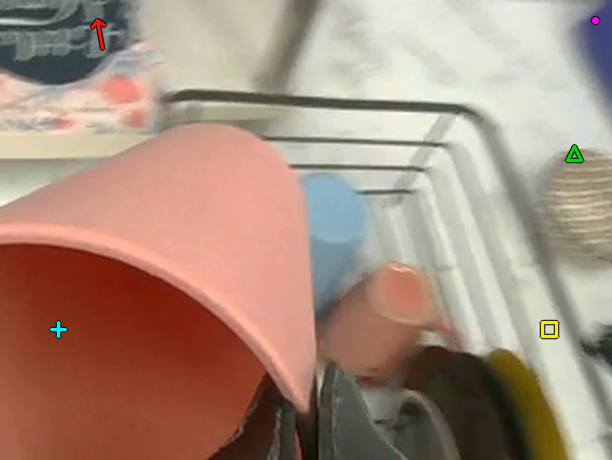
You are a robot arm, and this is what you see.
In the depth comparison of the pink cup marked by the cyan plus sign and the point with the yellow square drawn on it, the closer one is the pink cup marked by the cyan plus sign.
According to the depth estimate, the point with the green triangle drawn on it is 66.8 cm from the camera.
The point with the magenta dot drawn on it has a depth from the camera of 81.9 cm.
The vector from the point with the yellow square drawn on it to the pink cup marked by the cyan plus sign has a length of 52.5 cm.
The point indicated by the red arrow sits 54.0 cm from the camera.
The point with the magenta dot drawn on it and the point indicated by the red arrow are 53.9 cm apart.
